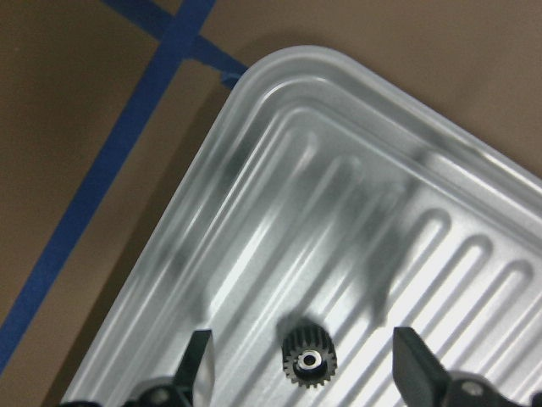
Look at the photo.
Estimate depth: pixel (69, 36). In mm, please. A rough figure will do. Number only.
142
Estimate depth: pixel (191, 203). In mm, please. A rough figure will do. Number only.
152
Estimate depth: pixel (179, 110). In mm, please. A rough figure will do. Number only.
147
Estimate depth: pixel (411, 253). In mm, please. A rough figure will do. Number only.
156
